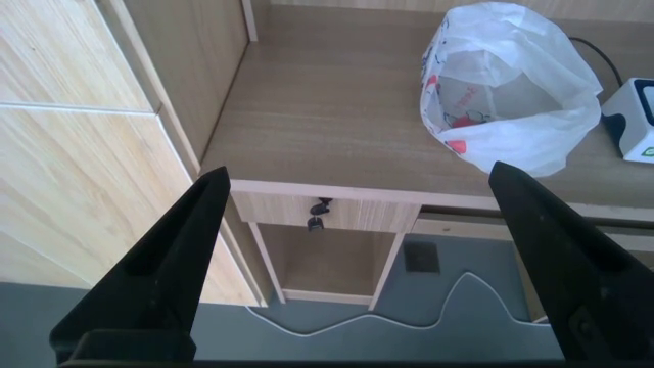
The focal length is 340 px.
Would a 32 centimeters slot accommodate the bag widthwise? (yes/no)
Yes
